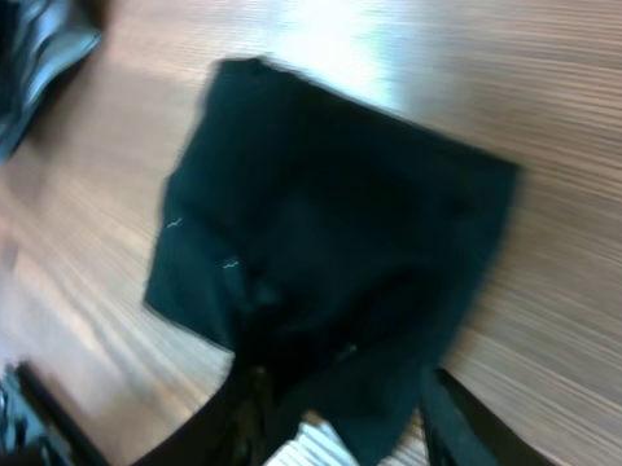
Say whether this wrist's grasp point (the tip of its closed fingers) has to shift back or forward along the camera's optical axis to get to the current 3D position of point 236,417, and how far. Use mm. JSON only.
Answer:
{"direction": "back", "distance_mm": 22}

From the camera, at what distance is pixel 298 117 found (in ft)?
0.729

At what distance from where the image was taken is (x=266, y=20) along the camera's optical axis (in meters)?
0.293

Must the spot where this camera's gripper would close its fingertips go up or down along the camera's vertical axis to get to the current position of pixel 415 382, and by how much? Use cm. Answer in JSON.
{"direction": "down", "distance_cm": 4.3}

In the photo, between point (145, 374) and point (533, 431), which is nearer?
point (533, 431)

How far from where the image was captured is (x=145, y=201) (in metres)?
0.374

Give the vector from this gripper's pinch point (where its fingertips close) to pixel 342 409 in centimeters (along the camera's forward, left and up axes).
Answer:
(13.7, -1.0, -6.3)

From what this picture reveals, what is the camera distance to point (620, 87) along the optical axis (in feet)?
0.553

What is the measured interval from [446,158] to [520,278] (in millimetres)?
69

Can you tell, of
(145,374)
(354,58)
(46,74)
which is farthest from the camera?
(46,74)

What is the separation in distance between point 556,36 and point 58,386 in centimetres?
53.4

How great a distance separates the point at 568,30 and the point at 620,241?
3.87 inches

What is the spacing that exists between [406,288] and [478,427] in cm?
15.1

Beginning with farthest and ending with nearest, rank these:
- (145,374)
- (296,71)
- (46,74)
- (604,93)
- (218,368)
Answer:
(46,74)
(145,374)
(218,368)
(296,71)
(604,93)

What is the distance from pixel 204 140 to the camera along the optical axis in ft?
0.768

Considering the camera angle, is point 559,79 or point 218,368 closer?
point 559,79

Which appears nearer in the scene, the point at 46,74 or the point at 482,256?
the point at 482,256

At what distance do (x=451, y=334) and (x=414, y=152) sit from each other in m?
0.095

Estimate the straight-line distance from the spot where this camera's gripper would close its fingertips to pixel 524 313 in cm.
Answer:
13.4

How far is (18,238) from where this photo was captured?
528mm

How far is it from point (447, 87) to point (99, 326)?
37.8cm

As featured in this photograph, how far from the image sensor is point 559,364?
0.182 m

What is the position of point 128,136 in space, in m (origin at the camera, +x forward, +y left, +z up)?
(0.391, 0.163, 0.087)

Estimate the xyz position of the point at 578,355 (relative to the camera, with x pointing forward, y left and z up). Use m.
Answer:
(0.177, -0.119, -0.055)

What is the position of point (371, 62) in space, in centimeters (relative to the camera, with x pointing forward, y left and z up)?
(24.3, -3.6, 10.0)

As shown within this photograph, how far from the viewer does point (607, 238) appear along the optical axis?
171mm

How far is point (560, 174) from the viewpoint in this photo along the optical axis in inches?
7.17
